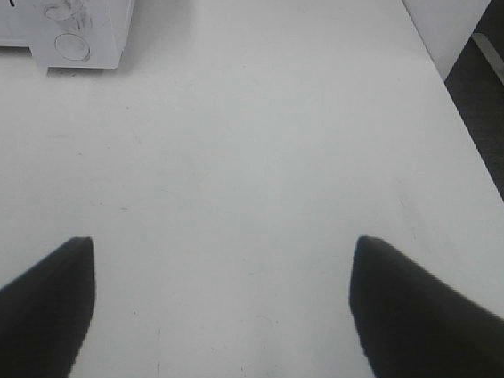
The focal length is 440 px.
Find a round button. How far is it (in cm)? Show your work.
Pixel: (71, 45)
Edge pixels: (55, 47), (89, 47)
Size in pixels = 89 - 55 = 34 px
Real size ≈ 3.6 cm
Distance = focal length * real size / size in pixels = 440 * 3.6 / 34 = 46.6 cm
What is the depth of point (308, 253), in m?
0.392
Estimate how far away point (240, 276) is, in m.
0.376
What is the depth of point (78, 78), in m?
0.522
